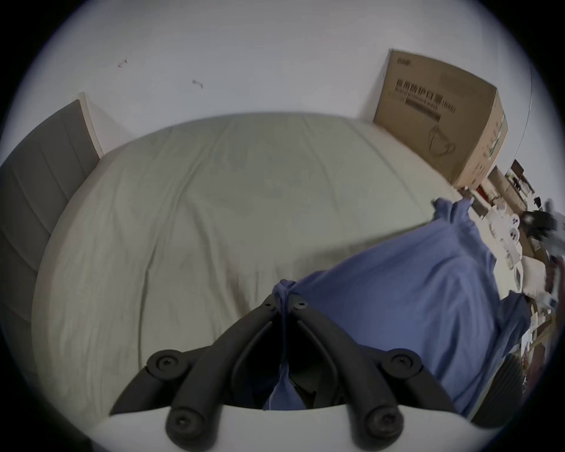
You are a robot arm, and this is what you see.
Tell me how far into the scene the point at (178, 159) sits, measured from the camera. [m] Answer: approximately 0.337 metres
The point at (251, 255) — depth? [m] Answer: approximately 0.198 metres
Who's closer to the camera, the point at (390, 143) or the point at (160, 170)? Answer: the point at (160, 170)
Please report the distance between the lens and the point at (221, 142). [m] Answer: approximately 0.396 metres
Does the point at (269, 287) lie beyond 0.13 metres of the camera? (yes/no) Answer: yes
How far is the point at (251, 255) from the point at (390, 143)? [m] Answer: approximately 0.707 metres
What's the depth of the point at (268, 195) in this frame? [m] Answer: approximately 0.266 metres
